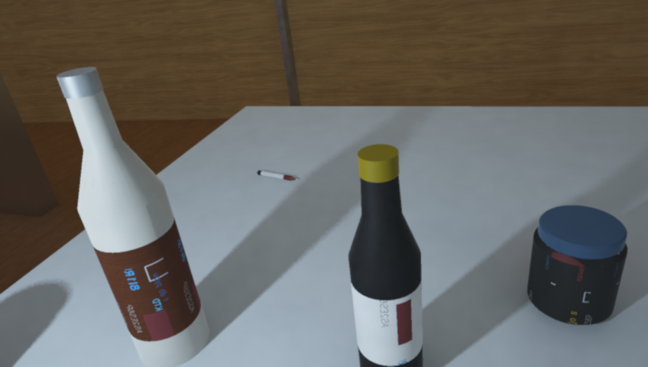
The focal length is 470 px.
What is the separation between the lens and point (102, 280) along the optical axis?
0.627 meters

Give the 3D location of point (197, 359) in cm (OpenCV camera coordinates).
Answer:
(-13.3, 18.5, 48.8)

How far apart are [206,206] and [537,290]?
51.6 cm

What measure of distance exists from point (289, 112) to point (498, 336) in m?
0.800

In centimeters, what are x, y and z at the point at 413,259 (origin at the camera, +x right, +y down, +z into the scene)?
(7.1, 6.0, 36.6)

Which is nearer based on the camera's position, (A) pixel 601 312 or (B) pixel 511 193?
(A) pixel 601 312

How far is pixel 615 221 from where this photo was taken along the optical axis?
45.5 cm

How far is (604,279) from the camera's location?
1.433ft

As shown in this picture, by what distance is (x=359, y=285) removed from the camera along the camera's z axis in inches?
14.84

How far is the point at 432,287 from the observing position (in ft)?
1.784

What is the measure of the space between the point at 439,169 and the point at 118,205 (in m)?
0.551

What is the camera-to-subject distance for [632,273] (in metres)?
0.528

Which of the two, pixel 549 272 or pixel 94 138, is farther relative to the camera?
pixel 549 272

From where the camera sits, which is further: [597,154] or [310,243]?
[597,154]

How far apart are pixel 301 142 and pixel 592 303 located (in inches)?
25.08

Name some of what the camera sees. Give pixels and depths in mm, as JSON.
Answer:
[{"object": "jar", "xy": [577, 264], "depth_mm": 435}, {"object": "pen", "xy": [276, 175], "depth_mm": 832}, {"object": "bottle", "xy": [385, 267], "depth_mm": 358}]

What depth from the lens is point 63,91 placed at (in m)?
0.369

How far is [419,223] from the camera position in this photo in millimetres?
662
